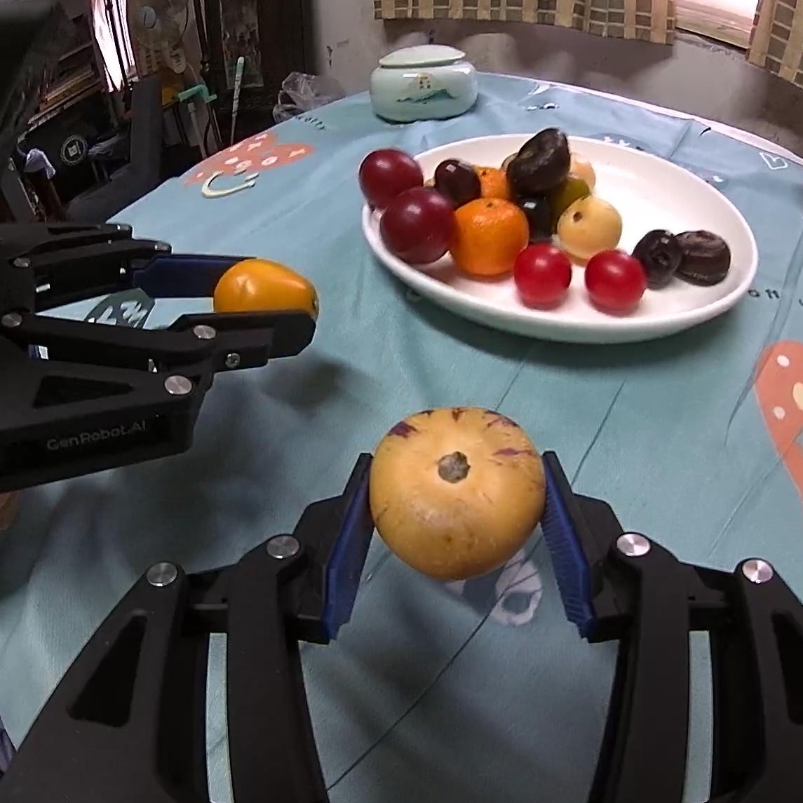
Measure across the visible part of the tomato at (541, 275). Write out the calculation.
Real size: about 2.9 cm
Edges: (513, 275), (571, 275)
Size in pixels = 571 - 513 = 58 px
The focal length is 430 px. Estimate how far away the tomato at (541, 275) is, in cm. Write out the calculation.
Distance = focal length * real size / size in pixels = 430 * 2.9 / 58 = 21.5 cm
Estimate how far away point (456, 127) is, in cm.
43.6
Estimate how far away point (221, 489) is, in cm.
15.8
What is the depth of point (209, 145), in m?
1.631
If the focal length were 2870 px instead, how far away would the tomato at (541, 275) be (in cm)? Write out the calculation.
Distance = focal length * real size / size in pixels = 2870 * 2.9 / 58 = 143.5 cm
